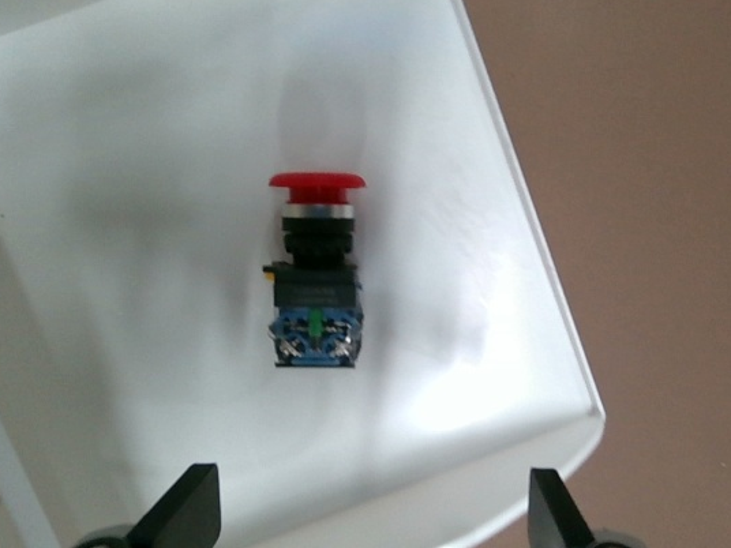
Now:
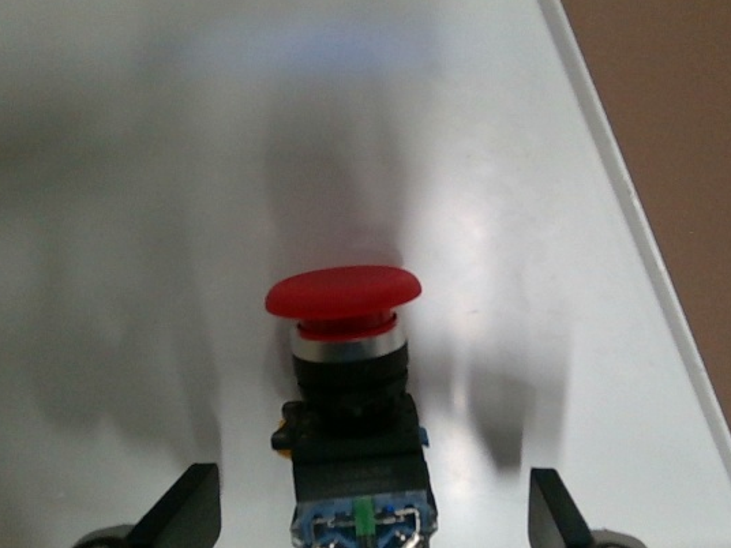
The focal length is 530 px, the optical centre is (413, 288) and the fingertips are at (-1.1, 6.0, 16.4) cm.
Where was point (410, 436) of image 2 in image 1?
[349, 274]
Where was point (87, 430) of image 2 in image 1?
[157, 258]
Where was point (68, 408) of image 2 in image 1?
[148, 242]
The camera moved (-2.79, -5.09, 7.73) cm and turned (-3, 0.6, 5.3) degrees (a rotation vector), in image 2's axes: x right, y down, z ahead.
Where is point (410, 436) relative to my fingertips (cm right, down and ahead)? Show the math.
Match in image 1: (349, 274)
Lens distortion: small
Without the rotation = (349, 274) rotated by (3, -0.6, -5.3) degrees = (341, 252)
Shift in y = 252 - 436 = -184 px
Pixels from centre = 252 - 288 = -36 px
Depth = (focal length × move down - pixels from centre × move ahead) / shift = (530 × (-5.09) - (-36) × 7.73) / (-184) = (-2697.7 - (-278.28)) / (-184) = -2419.42 / (-184) = 13.1 cm
Right of the camera = (x - centre x) × depth / focal length = (410 - 413) × 13.1 / 530 = -0.1 cm
Down from the camera = (y - centre y) × depth / focal length = (436 - 288) × 13.1 / 530 = 3.7 cm
From the fingertips = (right, down, depth) - fingertips = (-0.1, 3.7, 13.1) - (-1.1, 6.0, 16.4) = (1.0, -2.3, -3.3) cm
Would closing now pinch that exact spot? no
